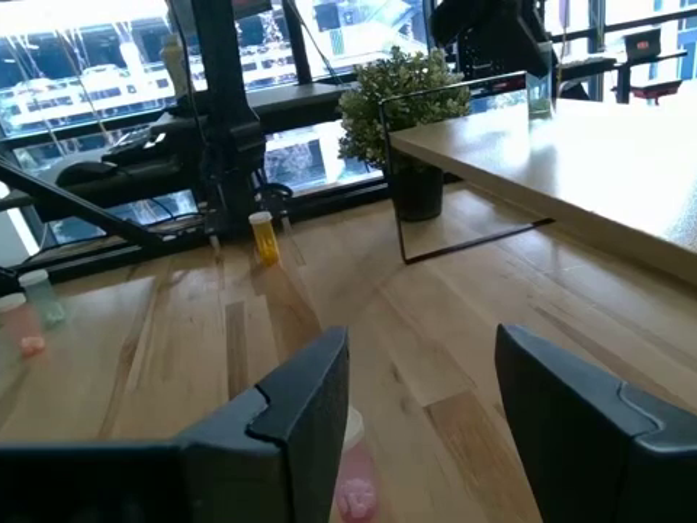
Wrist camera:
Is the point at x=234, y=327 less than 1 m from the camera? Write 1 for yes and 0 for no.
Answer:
1
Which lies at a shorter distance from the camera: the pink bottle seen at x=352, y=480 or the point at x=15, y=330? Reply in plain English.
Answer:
Weighing the pink bottle seen at x=352, y=480 against the point at x=15, y=330 for camera distance, the nearer is the pink bottle seen at x=352, y=480.
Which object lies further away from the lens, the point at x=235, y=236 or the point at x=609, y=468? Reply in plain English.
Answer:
Of the point at x=235, y=236 and the point at x=609, y=468, the camera is farther from the point at x=235, y=236.
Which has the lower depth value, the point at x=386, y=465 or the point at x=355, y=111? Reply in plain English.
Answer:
In the comparison between the point at x=386, y=465 and the point at x=355, y=111, the closer to the camera is the point at x=386, y=465.
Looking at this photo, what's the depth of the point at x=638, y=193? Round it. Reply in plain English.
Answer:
The point at x=638, y=193 sits 0.22 m from the camera.
